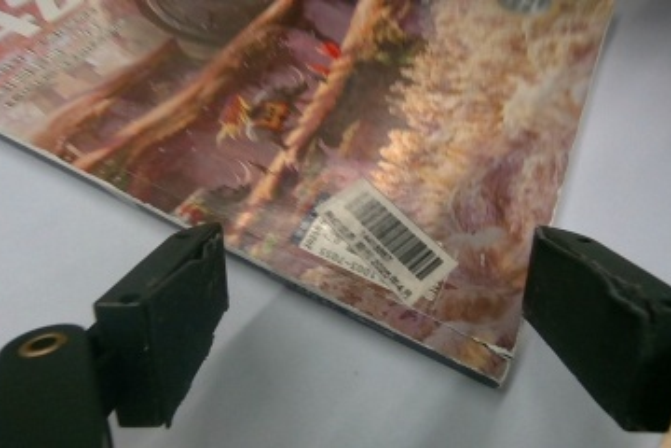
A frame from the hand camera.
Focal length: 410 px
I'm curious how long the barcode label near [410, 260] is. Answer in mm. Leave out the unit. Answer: 38
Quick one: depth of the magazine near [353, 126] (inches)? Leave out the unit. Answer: 5.5
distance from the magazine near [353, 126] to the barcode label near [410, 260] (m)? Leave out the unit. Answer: 0.053
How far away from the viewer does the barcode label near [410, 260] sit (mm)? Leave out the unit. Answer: 113
